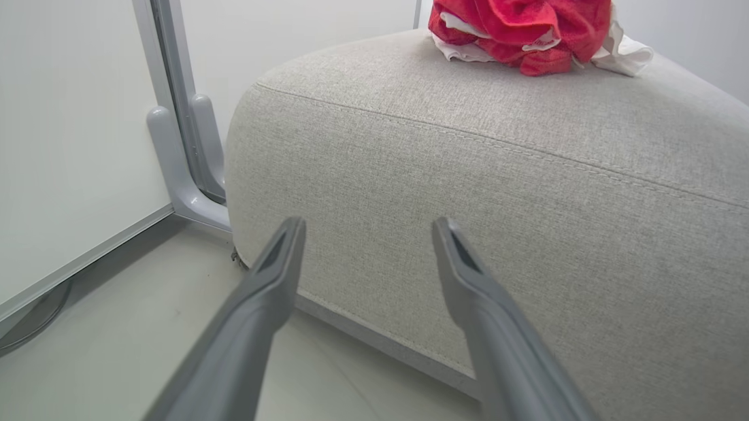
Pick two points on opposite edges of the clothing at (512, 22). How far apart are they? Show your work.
Physical span ≈ 15.1 cm
Edges: (428, 22), (610, 22)
Apparent span = 610 − 428 = 182 px
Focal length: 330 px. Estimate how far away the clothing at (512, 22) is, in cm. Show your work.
Distance = focal length × physical span ÷ apparent span = 330 × 15.1 ÷ 182 = 27.4 cm
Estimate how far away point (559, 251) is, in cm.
22.6
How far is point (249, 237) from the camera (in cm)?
38.1
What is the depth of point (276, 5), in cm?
66.8
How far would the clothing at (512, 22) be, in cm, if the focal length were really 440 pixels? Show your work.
Distance = focal length × physical span ÷ apparent span = 440 × 15.1 ÷ 182 = 36.5 cm
